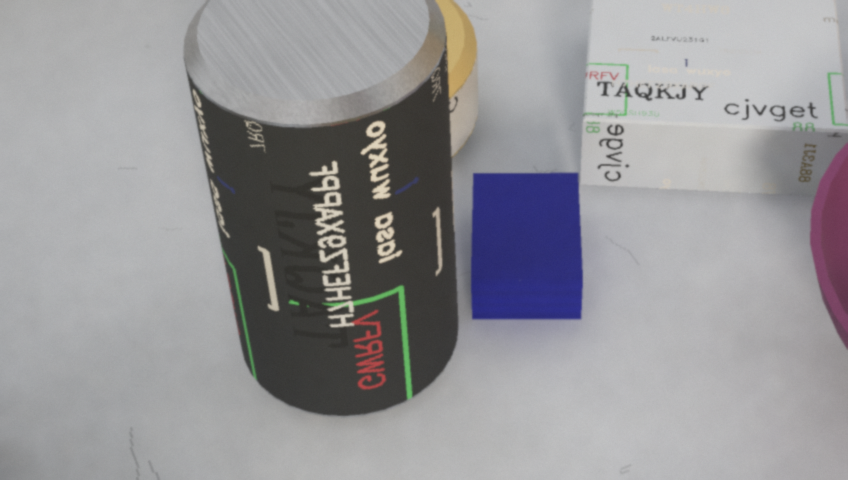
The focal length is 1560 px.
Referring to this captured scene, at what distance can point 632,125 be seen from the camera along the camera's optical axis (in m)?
0.50

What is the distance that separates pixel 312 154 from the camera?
0.38m

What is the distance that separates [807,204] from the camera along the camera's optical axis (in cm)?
50.7

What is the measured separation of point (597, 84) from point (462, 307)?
0.288ft

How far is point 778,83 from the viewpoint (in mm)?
504

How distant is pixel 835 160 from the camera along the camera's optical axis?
17.75 inches

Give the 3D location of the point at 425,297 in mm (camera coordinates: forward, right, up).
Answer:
(429, 0, -16)

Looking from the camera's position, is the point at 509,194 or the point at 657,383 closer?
the point at 657,383

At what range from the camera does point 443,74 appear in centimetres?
39.0

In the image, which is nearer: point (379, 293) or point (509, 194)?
point (379, 293)

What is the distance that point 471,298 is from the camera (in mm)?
472

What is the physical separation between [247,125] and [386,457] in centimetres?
11.9

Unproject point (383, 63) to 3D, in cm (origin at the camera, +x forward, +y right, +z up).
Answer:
(37.6, -1.0, 4.3)

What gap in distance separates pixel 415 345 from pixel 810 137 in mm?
148

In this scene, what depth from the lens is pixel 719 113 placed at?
495 mm

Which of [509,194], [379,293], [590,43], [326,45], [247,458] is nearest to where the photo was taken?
[326,45]

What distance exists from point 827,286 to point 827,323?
0.190 ft

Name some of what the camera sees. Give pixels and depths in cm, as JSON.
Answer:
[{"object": "can", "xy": [331, 193], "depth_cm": 38.5}]
